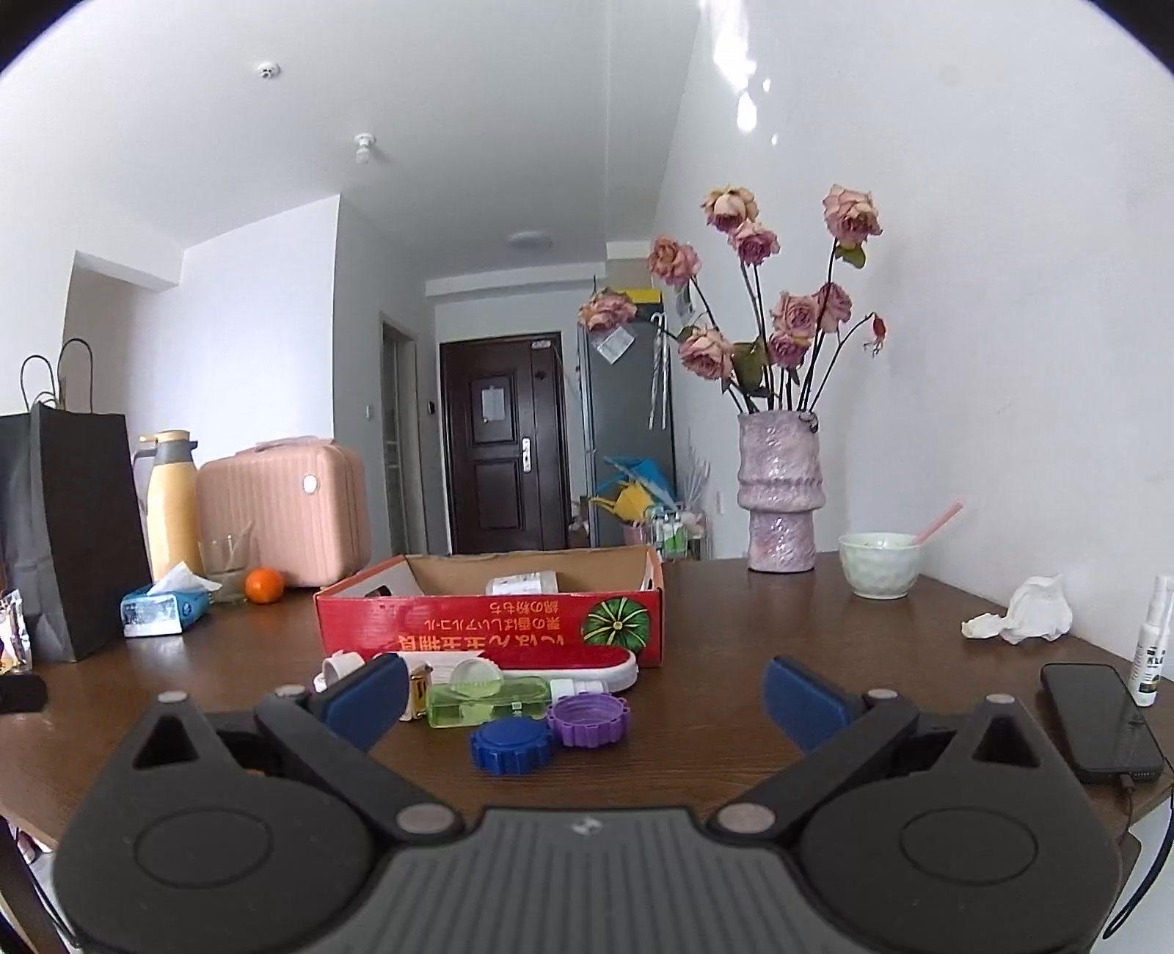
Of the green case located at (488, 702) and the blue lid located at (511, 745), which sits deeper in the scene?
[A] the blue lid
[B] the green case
B
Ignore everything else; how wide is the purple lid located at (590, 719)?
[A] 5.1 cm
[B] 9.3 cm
A
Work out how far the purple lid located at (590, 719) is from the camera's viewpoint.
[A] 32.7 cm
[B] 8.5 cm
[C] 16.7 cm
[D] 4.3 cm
A
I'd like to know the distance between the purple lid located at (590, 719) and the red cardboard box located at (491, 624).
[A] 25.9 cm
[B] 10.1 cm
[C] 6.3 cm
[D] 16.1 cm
D
